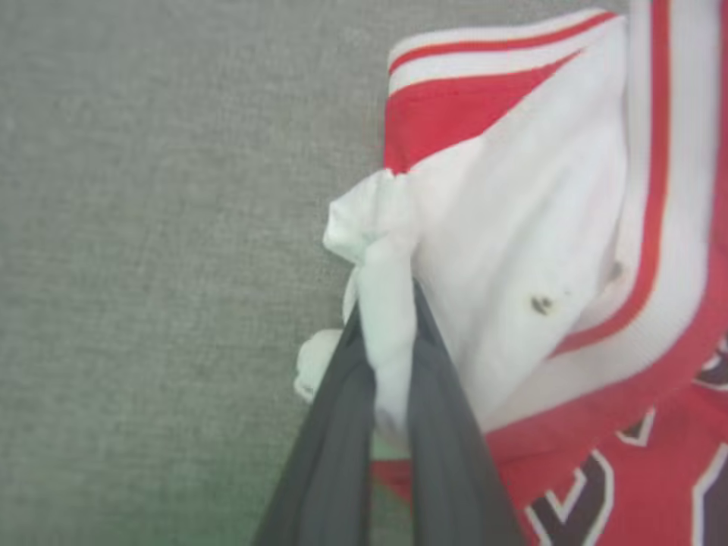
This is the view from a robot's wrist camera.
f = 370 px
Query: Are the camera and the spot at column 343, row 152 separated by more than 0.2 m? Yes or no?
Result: no
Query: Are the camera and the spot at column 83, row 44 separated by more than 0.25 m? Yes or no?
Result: no
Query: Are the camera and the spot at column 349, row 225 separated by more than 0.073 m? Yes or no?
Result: yes
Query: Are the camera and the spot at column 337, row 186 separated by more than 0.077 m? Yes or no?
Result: yes
